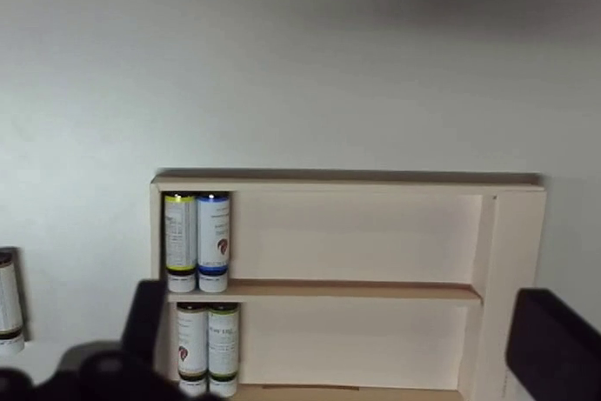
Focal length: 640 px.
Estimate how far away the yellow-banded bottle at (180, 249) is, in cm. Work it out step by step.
True size ≈ 7.7 cm
Opposite edges: (180, 192), (180, 291)
Size in the image = 291 - 192 = 99 px
Distance = focal length × true size / size in the image = 640 × 7.7 / 99 = 49.8 cm
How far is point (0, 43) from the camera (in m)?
0.450
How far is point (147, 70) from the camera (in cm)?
45.7
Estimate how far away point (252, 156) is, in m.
0.477
